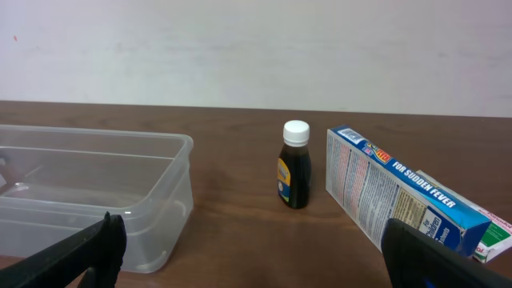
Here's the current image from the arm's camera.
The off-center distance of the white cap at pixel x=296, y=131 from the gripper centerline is 46 millimeters to the right.
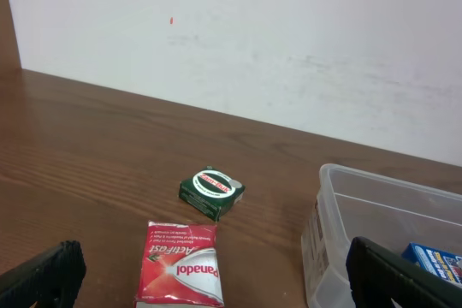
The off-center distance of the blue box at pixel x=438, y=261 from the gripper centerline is 246 millimeters to the right.
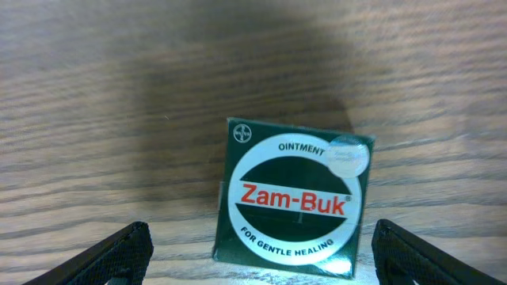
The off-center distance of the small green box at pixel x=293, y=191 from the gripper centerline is 17 millimeters to the right.
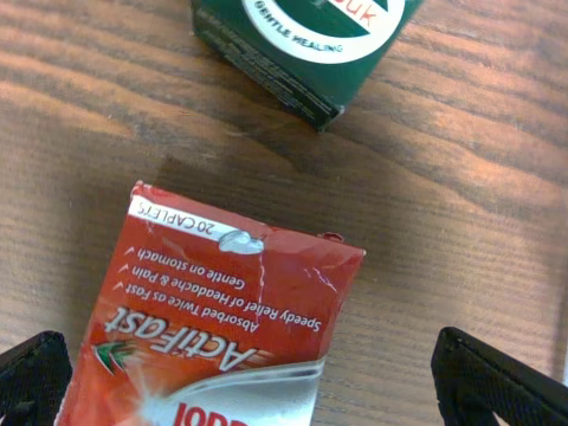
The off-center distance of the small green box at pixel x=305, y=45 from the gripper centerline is 21 millimeters to the right.
